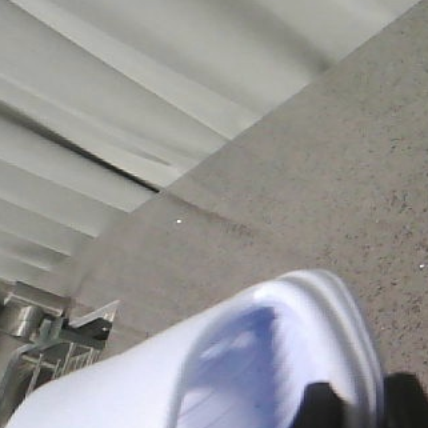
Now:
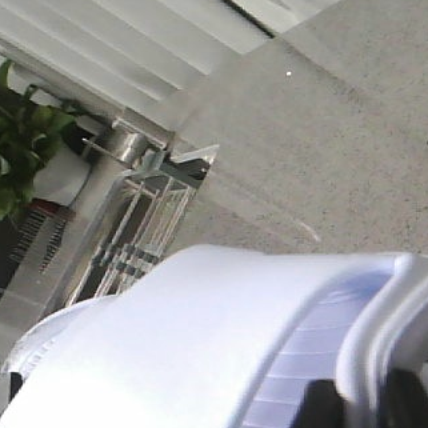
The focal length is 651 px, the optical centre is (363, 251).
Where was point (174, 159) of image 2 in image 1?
[72, 324]
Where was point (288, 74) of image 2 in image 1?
[178, 222]
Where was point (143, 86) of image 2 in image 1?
[30, 259]
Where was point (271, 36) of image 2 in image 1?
[156, 191]
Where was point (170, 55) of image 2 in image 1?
[55, 225]
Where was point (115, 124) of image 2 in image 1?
[7, 300]
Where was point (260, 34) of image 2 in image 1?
[145, 190]
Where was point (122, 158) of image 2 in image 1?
[17, 333]
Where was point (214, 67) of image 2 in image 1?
[102, 228]
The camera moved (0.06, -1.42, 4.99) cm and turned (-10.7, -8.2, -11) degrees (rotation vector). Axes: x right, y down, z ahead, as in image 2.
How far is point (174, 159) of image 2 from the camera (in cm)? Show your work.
Same point in image 1: (72, 324)
Lens distortion: small
Corrected for the turn = (72, 324) rotated by (10.7, 8.2, 11) degrees = (180, 156)
Disparity in x = 180 - 174 = 6 px, too small to triangulate
Estimated depth ≈ 107.0 cm
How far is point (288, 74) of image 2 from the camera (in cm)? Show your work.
Same point in image 1: (178, 222)
Lens distortion: small
Corrected for the turn = (178, 222) rotated by (10.7, 8.2, 11) degrees = (292, 75)
Disparity in x = 292 - 288 = 4 px, too small to triangulate
Estimated depth ≈ 80.7 cm
